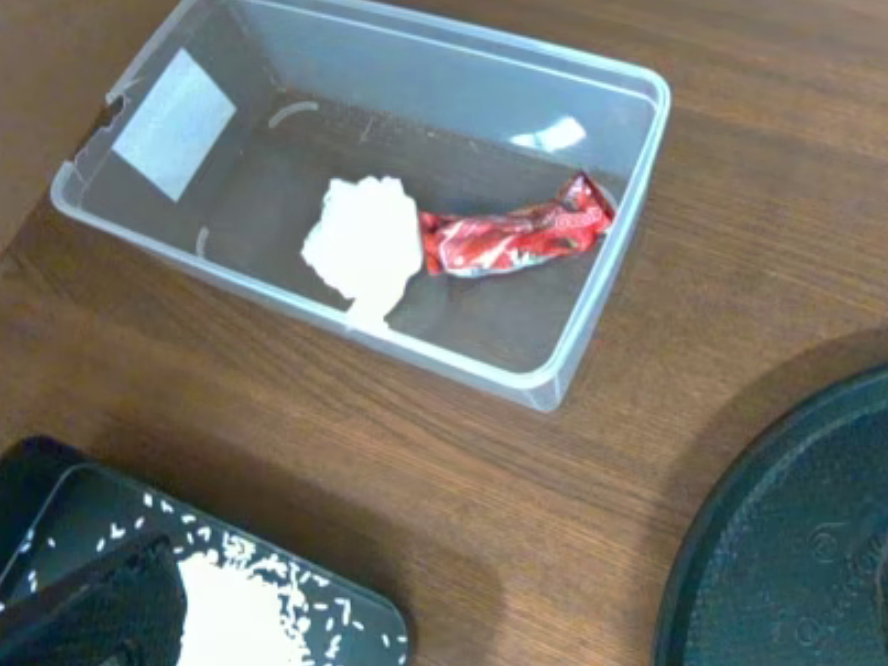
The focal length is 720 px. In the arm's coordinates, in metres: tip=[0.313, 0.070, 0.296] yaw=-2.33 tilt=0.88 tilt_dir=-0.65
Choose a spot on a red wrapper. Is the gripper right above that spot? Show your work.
Red wrapper: at (492, 243)
Going straight down, the gripper lands at: (611, 613)
Gap right in the image ~ -0.063 m
Gap up in the image ~ 0.206 m
Image right, in the arm's axes = (cos(yaw), sin(yaw)) = (cos(-2.33), sin(-2.33)) = (-0.688, -0.725)
Image up, in the arm's axes = (-sin(yaw), cos(yaw)) = (0.725, -0.688)
Move = gap right * image right + gap up * image up = -0.063 * (-0.688, -0.725) + 0.206 * (0.725, -0.688) = (0.193, -0.096) m
Target = tip + move = (0.313, 0.070) + (0.193, -0.096) = (0.506, -0.026) m
Distance to move = sqrt(0.193**2 + (-0.096)**2) = 0.216 m
Lined up (within 0.02 m)? 0.216 >= 0.02, so no
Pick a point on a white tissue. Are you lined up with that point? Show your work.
White tissue: at (364, 254)
Going straight down, the gripper lands at: (611, 613)
Gap right in the image ~ -0.144 m
Gap up in the image ~ 0.205 m
Image right, in the arm's axes = (cos(yaw), sin(yaw)) = (cos(-2.33), sin(-2.33)) = (-0.688, -0.725)
Image up, in the arm's axes = (-sin(yaw), cos(yaw)) = (0.725, -0.688)
Move = gap right * image right + gap up * image up = -0.144 * (-0.688, -0.725) + 0.205 * (0.725, -0.688) = (0.248, -0.037) m
Target = tip + move = (0.313, 0.070) + (0.248, -0.037) = (0.561, 0.033) m
Distance to move = sqrt(0.248**2 + (-0.037)**2) = 0.251 m
Lined up (within 0.02 m)? 0.251 >= 0.02, so no
